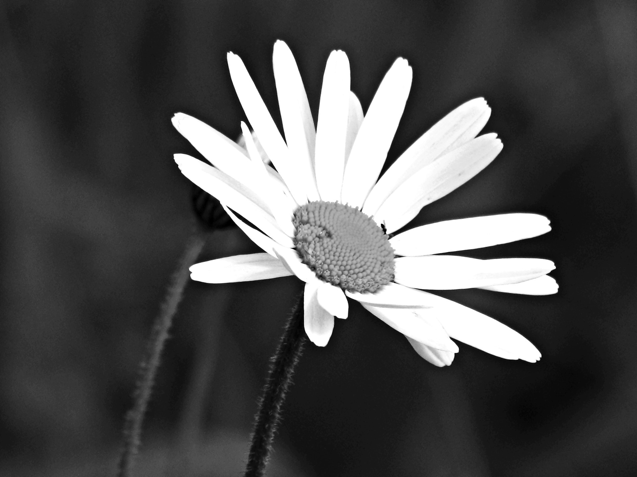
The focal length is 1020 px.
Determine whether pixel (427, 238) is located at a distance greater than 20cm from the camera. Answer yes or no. no
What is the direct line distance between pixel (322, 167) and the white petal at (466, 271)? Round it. 2cm
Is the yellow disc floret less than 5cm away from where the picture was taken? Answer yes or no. no
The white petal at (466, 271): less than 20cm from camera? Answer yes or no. yes
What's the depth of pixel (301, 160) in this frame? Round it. 12cm
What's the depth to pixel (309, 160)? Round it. 12cm
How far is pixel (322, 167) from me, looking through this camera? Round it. 12cm
